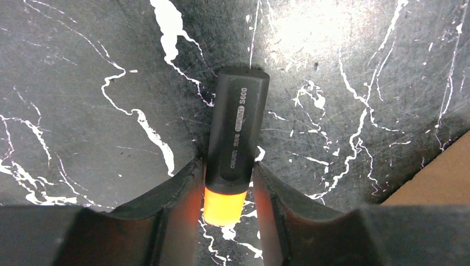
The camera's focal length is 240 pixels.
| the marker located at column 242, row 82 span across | 26 millimeters. |
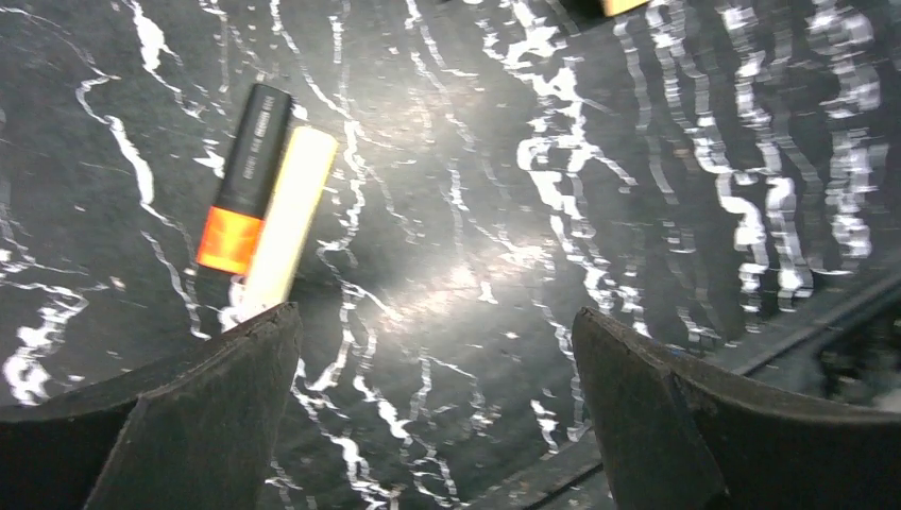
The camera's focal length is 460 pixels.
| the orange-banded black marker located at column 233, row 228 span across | 26 millimeters. |
